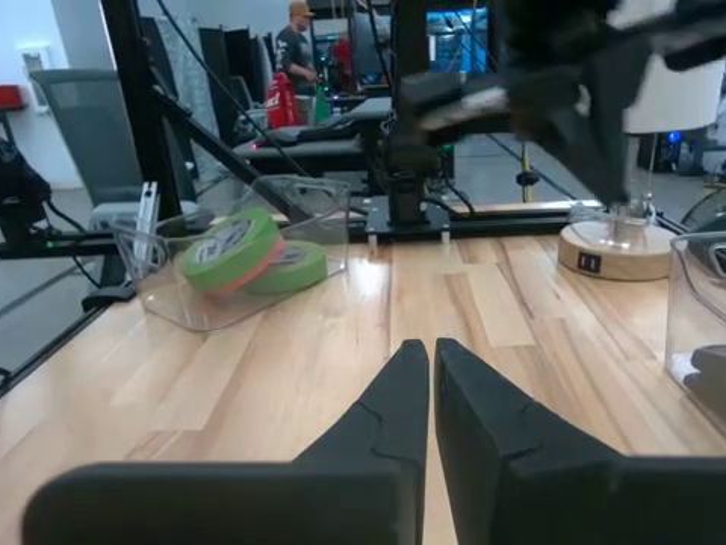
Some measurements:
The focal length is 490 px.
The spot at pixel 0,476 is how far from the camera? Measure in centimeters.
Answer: 34 centimeters
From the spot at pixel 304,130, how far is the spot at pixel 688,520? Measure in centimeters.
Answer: 141 centimeters
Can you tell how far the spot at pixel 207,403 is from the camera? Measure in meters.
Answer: 0.40 meters
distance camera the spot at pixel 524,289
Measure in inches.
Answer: 22 inches
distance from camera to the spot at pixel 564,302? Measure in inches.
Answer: 20 inches
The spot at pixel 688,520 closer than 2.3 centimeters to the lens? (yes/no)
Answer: no
